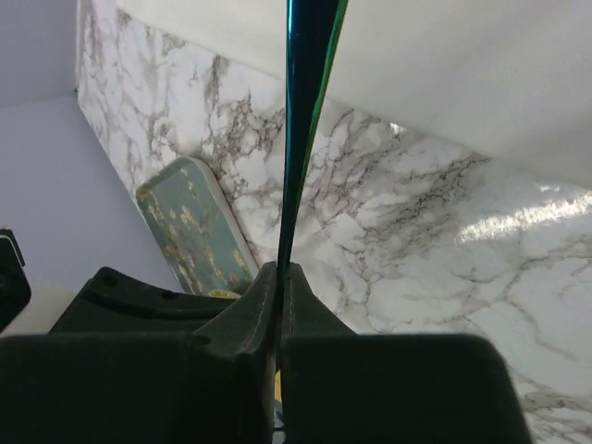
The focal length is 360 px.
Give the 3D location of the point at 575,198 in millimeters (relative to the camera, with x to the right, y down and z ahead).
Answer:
(154, -14, 199)

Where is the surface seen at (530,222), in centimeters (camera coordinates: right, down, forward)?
(14.2, -0.1, 22.1)

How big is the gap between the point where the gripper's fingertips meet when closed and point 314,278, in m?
0.266

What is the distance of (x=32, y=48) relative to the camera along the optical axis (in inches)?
23.79

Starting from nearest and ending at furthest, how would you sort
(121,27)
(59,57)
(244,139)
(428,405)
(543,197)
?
1. (428,405)
2. (543,197)
3. (244,139)
4. (121,27)
5. (59,57)

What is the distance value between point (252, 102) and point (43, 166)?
59.7 centimetres

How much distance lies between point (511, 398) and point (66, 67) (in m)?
0.865

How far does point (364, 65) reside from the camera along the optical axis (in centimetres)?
25.3

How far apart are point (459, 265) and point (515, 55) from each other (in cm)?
14.6

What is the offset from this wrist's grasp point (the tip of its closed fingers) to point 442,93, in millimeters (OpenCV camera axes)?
(95, -100, 74)

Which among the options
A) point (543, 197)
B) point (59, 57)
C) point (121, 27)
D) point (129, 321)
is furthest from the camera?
point (59, 57)

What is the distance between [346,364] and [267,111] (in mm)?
338

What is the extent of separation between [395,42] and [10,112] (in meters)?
0.807

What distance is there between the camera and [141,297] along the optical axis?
0.196m

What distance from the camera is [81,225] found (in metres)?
0.735

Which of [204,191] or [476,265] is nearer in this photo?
[476,265]

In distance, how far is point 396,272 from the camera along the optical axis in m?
0.319

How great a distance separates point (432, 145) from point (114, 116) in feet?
1.925

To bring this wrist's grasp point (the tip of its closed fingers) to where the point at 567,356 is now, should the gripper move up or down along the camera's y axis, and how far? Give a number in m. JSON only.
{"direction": "down", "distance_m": 0.069}

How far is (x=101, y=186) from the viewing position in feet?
2.526

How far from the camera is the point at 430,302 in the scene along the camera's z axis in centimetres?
30.6

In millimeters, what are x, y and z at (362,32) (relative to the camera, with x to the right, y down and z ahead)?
(43, -129, 243)

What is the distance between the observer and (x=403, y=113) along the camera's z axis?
248mm

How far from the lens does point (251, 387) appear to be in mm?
65

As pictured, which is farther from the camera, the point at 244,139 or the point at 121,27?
the point at 121,27

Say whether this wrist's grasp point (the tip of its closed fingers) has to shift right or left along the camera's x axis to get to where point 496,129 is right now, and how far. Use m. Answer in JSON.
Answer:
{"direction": "right", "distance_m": 0.121}

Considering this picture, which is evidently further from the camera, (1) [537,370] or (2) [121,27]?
(2) [121,27]
